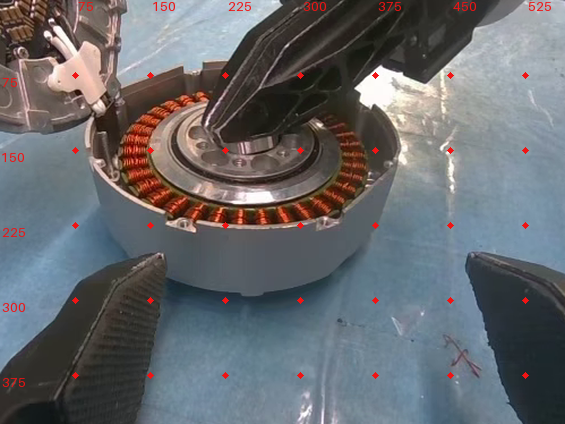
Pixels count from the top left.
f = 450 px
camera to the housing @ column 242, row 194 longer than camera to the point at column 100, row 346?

Yes.

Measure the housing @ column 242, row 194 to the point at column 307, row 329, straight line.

4.7 cm.

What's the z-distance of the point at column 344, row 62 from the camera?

11.6 cm.

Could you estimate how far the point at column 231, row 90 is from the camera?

11.6 cm.

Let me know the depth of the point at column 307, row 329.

13.2 cm.

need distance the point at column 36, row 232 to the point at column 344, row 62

11.5 cm.

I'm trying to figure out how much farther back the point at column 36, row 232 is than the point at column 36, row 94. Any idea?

3.8 cm.

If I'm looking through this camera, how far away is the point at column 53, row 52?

12.0 cm.

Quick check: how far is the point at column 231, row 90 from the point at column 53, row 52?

5.1 cm.

